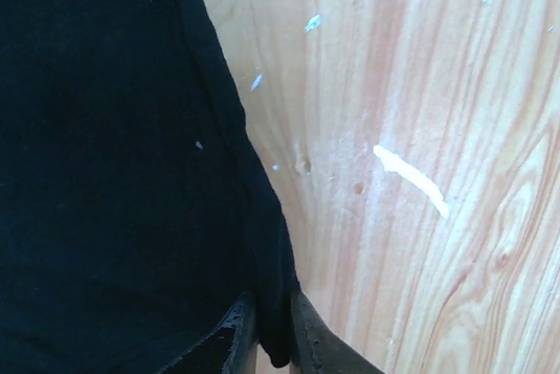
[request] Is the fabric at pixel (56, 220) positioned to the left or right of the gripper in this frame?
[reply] Easy: left.
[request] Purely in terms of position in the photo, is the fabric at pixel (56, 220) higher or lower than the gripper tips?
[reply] In the photo, the fabric at pixel (56, 220) appears higher than the gripper tips.
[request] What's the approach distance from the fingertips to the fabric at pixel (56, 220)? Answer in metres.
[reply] Still 0.011 m.
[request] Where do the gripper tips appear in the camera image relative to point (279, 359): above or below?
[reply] The gripper tips appear above point (279, 359) in the camera image.
